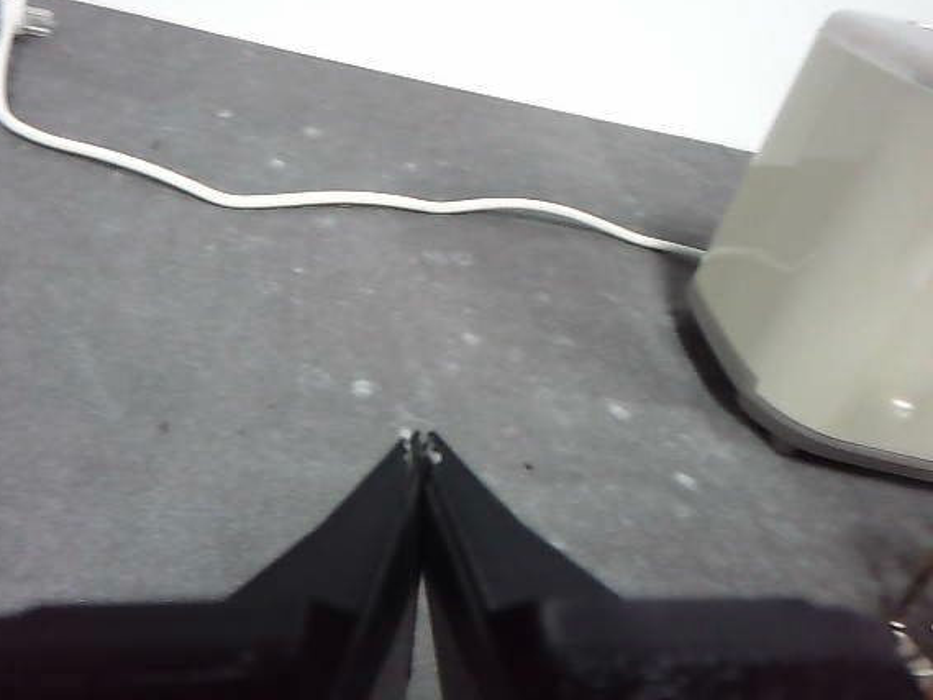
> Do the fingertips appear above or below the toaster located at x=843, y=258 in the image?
Below
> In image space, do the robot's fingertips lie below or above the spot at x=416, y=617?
Above
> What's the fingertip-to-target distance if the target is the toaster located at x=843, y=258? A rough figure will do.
Approximately 26 centimetres
